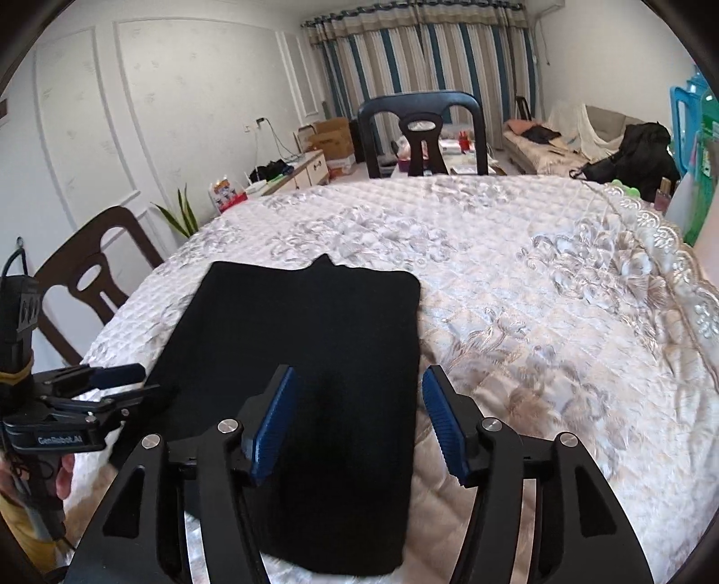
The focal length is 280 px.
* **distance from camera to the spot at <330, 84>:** 2952 millimeters
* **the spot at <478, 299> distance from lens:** 203 millimeters
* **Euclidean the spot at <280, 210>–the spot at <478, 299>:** 385 millimeters
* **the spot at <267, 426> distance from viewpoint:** 76 millimeters
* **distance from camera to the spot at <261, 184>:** 1896 millimeters
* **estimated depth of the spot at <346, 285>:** 234 millimeters
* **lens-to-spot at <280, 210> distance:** 464 millimeters
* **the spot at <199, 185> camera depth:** 1560 millimeters
